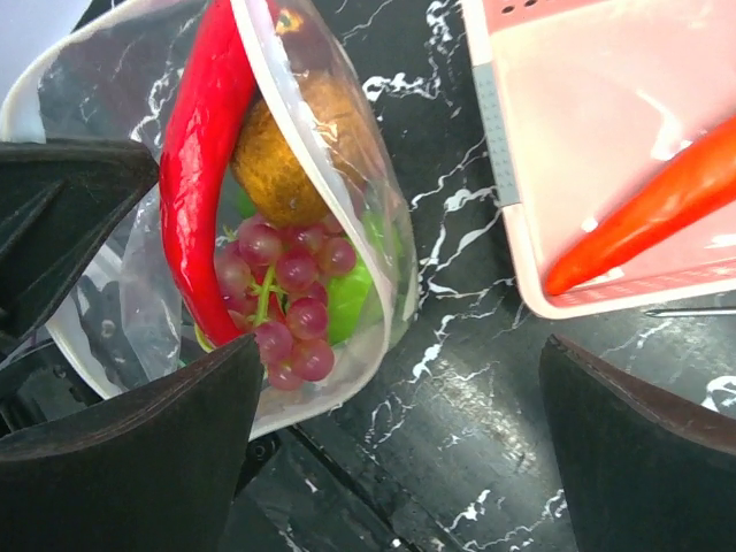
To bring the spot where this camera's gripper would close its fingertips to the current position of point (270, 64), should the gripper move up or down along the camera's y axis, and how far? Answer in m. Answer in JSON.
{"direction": "up", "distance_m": 0.083}

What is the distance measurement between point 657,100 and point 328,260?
253 mm

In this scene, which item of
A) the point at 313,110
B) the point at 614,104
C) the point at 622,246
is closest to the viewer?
the point at 313,110

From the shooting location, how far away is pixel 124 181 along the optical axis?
18.6cm

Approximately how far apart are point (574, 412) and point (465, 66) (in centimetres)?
30.2

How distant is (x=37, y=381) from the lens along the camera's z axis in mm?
287

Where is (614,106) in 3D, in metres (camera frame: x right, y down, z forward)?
(0.165, -0.114, 0.322)

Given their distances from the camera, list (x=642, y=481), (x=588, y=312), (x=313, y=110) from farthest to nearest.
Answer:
(x=588, y=312), (x=313, y=110), (x=642, y=481)

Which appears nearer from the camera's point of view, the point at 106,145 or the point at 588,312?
the point at 106,145

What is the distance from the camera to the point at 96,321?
0.671ft

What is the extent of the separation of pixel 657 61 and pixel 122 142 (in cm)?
32.1

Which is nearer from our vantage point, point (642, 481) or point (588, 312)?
point (642, 481)

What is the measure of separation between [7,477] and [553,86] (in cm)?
35.6

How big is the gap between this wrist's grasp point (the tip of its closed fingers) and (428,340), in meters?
0.215

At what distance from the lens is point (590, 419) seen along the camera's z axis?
10.4 cm

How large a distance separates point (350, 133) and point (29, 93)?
101mm

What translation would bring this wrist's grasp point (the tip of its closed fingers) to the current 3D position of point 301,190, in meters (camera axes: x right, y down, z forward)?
(-0.035, -0.054, 0.047)

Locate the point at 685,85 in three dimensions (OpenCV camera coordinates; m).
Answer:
(0.208, -0.125, 0.310)

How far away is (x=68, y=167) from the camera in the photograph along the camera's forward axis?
169 millimetres

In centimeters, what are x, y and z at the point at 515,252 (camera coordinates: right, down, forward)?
(8.0, -1.3, 26.3)

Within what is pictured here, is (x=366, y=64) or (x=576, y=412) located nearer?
(x=576, y=412)

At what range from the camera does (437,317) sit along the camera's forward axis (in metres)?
0.357

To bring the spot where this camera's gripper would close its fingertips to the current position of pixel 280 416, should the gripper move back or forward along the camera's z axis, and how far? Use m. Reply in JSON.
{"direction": "forward", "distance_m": 0.047}

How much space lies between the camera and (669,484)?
0.237 ft

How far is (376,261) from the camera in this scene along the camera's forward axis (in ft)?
0.613

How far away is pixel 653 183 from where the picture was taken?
29.0cm

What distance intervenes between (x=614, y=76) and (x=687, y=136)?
0.062m
